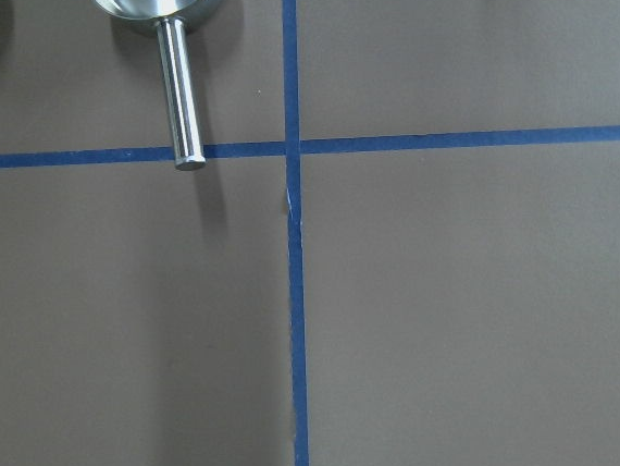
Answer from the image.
How long would a straight line from pixel (66,164) to pixel (376,347) be in cm? Just the number.
Answer: 25.8
How long would a straight line from pixel (56,197) to pixel (360,2) be in cm? Just the number.
Answer: 25.9
How long would a straight line from pixel (7,424) to pixel (218,120) be in cm? Just the number.
Answer: 26.8
